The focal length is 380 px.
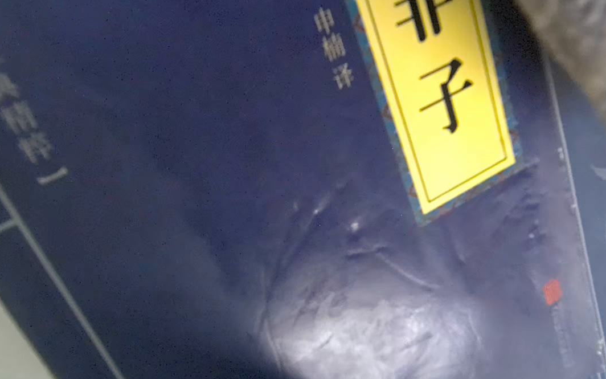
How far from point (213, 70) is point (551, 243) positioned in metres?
0.10

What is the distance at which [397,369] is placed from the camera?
95 mm

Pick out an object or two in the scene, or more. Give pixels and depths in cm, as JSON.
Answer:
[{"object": "book", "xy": [189, 177], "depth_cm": 7.2}]

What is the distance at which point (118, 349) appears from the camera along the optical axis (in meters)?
0.07

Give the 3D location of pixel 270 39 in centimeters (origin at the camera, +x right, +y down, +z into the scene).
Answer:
(-0.6, -2.6, 7.4)

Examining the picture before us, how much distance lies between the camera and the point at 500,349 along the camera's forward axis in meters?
0.11

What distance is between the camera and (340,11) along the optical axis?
7.8 cm

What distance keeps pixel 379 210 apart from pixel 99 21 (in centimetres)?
6.2

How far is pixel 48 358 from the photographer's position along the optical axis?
0.220ft

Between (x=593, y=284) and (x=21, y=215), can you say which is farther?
(x=593, y=284)

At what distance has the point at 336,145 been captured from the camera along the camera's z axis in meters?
0.08

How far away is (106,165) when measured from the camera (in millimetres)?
67

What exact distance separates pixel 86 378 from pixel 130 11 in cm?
6.1

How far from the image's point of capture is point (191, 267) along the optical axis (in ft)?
0.24

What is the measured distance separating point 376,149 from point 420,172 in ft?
0.04

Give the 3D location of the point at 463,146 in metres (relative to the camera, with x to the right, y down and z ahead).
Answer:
(0.039, -0.009, 0.092)

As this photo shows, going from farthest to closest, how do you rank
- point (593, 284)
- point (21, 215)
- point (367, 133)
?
point (593, 284), point (367, 133), point (21, 215)

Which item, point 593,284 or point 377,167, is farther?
point 593,284
